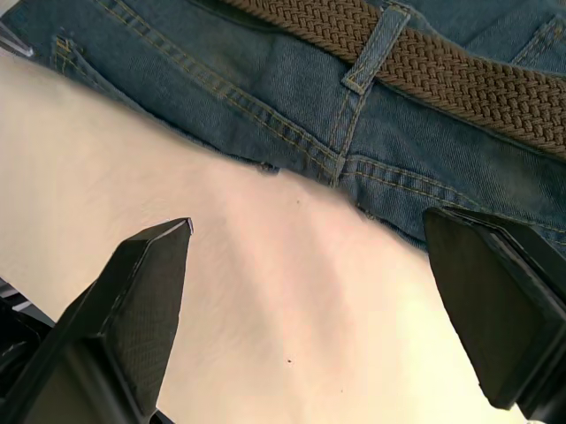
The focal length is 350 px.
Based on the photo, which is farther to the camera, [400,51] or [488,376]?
[400,51]

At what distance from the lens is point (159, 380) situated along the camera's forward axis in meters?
0.075

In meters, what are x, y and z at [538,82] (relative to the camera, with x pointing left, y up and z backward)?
(-0.125, 0.062, -0.167)

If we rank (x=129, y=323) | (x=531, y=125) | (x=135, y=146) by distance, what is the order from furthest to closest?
(x=135, y=146) > (x=531, y=125) > (x=129, y=323)

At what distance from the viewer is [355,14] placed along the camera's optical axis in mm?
183

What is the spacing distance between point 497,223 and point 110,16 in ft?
0.759

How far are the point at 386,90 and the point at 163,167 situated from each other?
0.146 meters

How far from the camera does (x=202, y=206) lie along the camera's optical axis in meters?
0.224

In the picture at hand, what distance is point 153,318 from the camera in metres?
0.072

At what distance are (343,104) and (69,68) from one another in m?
0.171

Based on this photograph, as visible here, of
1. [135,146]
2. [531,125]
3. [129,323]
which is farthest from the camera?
[135,146]

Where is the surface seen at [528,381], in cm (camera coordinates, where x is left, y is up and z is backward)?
(-4.4, -3.1, -6.1)

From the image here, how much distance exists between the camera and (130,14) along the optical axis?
0.676 feet

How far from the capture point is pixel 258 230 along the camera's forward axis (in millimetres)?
220

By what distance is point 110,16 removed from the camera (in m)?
0.206

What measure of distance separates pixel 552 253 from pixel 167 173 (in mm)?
209

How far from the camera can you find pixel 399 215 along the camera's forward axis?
0.191 m

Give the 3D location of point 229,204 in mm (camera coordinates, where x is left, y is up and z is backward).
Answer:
(34, 3, -222)

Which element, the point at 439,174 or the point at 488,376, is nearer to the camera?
the point at 488,376

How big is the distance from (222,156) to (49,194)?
0.408ft

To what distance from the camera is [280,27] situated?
19.0 cm

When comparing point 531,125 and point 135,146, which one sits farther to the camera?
point 135,146

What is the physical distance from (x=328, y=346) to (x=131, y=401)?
0.168 meters
